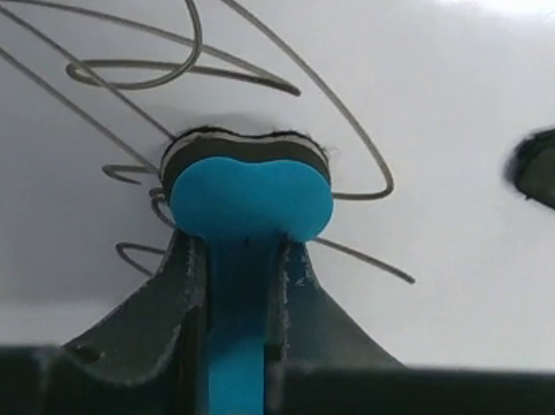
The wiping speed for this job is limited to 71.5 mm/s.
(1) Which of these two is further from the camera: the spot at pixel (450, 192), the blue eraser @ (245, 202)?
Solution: spot at pixel (450, 192)
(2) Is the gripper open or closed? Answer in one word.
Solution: Closed
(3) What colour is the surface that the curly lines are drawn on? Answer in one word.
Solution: White
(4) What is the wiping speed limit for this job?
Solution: The wiping speed limit is 71.5 mm/s.
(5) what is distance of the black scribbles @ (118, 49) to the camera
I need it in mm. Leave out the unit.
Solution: 133
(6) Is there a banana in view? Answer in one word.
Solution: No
